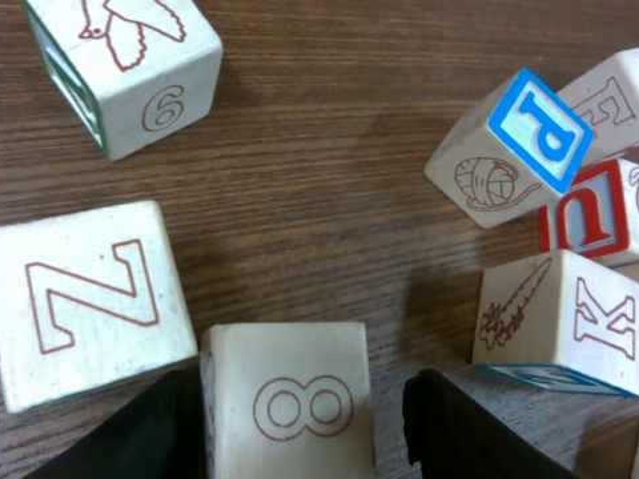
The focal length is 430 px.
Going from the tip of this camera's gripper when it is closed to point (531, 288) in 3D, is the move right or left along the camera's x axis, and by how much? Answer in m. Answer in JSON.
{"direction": "right", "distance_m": 0.060}

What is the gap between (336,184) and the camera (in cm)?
13.1

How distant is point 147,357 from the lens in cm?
7.4

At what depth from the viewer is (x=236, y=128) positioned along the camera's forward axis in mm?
125

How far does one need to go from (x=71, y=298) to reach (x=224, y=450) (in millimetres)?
37

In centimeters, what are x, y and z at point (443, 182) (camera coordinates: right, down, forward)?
(3.9, -1.8, 13.9)

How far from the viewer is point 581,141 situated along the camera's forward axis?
0.123 m

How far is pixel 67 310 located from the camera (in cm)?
7.2

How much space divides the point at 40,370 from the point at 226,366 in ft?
0.099

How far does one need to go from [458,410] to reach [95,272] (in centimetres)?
6.8

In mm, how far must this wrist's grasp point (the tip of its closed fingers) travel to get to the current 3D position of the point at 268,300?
28

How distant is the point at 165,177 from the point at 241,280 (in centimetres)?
3.4

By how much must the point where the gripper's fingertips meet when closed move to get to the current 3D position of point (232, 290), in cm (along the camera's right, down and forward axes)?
(-1.9, -2.1, 1.6)

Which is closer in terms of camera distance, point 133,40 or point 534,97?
point 133,40

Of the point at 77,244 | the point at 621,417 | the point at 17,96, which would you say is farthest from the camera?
the point at 621,417

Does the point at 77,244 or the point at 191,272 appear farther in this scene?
the point at 191,272

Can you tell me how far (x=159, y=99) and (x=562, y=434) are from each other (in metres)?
0.149

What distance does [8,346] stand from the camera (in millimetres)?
68

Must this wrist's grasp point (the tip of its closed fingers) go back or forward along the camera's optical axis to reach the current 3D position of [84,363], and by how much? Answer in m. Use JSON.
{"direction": "back", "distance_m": 0.024}

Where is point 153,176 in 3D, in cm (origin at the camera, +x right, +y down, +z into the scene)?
(-4.4, -1.7, 11.3)

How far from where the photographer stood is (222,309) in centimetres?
10.9

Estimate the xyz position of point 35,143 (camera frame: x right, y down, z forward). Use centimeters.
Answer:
(-7.1, -2.4, 10.5)

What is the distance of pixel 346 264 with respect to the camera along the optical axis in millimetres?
125

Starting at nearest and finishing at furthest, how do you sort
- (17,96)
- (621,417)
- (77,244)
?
(77,244) → (17,96) → (621,417)

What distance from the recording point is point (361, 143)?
0.455 feet

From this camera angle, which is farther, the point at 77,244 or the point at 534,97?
the point at 534,97
